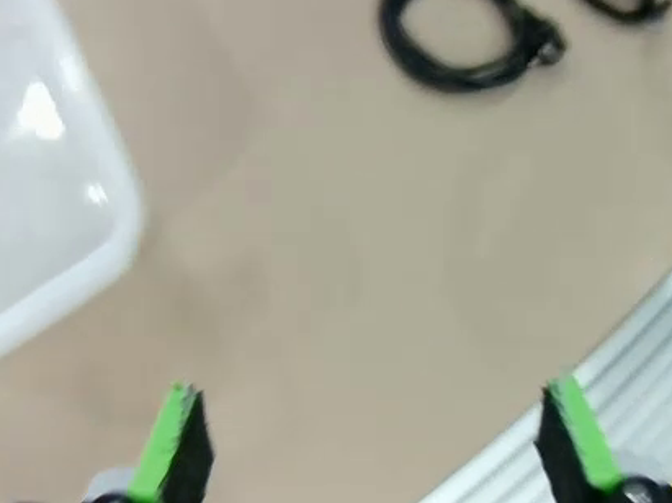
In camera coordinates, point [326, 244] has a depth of 452 mm.
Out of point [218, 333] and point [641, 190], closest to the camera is point [218, 333].
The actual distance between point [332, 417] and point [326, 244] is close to 130 mm.
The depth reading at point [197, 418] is 135 mm.
